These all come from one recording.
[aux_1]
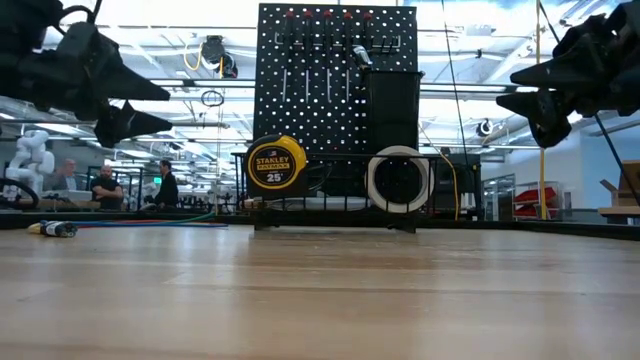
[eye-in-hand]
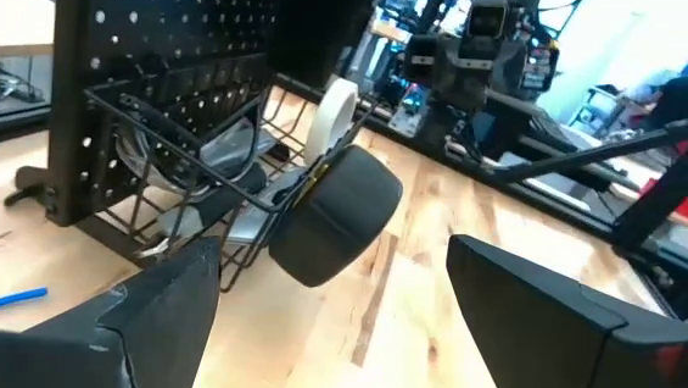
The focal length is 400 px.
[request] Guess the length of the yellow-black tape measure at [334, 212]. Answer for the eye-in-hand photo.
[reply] Tip to tip, the yellow-black tape measure at [334, 212] measures about 9 cm.
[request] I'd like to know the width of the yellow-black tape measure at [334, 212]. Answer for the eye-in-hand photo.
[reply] In reality, the yellow-black tape measure at [334, 212] is 5 cm wide.
